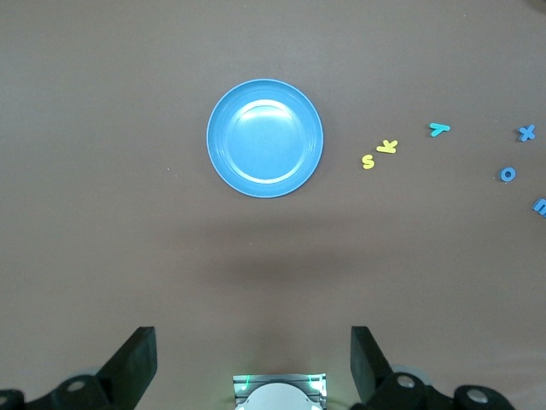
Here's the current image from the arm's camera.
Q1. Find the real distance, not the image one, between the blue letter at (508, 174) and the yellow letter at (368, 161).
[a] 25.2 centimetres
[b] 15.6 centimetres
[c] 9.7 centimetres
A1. a

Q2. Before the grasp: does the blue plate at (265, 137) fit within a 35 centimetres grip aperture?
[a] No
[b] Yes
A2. b

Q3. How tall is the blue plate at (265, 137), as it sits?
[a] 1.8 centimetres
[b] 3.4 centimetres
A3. a

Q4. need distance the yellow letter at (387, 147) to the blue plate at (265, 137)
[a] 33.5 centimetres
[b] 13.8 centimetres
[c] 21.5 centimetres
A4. c

